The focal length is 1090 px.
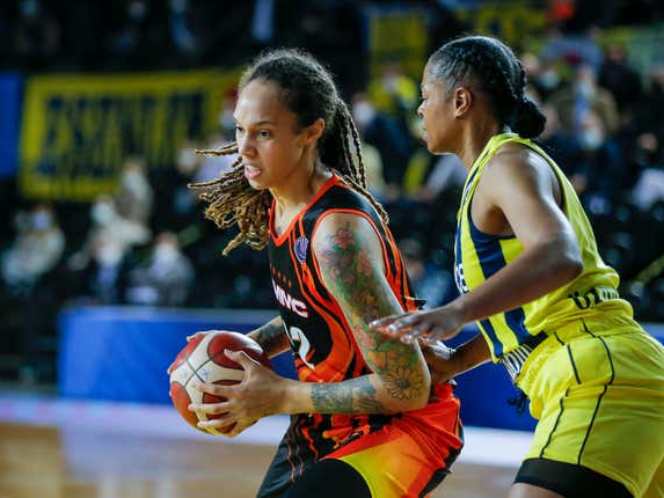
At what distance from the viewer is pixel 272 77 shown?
9.47ft

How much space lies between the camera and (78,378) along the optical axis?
32.6 feet

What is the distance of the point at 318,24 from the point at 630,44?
4172 millimetres

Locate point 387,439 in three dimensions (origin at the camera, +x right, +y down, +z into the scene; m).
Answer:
(0.14, 0.50, 2.83)

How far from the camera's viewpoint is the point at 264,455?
6858mm

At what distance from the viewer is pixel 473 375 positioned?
7807mm

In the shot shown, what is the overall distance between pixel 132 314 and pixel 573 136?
4.20 meters

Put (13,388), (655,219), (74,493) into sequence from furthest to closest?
(13,388) → (655,219) → (74,493)

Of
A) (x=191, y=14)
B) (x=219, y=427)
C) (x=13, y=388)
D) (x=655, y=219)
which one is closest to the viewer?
(x=219, y=427)

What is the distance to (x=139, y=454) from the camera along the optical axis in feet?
22.5

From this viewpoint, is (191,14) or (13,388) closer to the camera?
(13,388)

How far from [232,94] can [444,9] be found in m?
2.74

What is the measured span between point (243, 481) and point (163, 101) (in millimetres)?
9129

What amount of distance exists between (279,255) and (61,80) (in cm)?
1293

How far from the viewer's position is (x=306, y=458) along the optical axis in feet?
9.62

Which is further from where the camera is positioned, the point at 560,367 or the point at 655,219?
the point at 655,219

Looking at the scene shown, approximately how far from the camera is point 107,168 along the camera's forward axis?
14668 mm

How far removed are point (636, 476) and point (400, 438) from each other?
2.10 ft

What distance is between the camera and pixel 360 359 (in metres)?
2.88

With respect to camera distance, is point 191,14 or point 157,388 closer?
point 157,388

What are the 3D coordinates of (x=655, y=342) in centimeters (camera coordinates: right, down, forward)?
(79, 23, 264)

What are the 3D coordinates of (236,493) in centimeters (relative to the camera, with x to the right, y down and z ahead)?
(-49, 126, 559)

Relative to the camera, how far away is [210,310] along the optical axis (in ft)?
32.5
